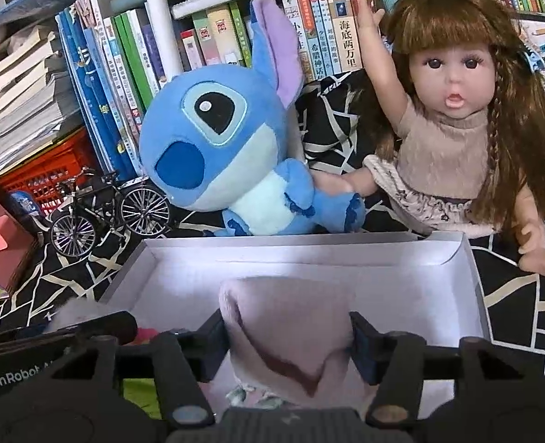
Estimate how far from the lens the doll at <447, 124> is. 23.6 cm
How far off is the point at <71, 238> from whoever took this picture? 38.6 cm
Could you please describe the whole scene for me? A black gripper is above a white, shallow container, with a soft pale pink item between its fingers. Behind the container, toys and a small model are arranged on a black cloth with a pale line pattern. Rows of books stand along the back, and more are stacked at the left.
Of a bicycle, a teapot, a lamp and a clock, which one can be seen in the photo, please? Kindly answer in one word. Bicycle
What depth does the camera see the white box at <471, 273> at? 21.0 cm
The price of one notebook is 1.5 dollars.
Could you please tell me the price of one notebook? One notebook costs 1.5 dollars.
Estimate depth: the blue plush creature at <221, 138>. 24.9 cm
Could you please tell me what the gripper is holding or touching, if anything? A soft, pale pink item
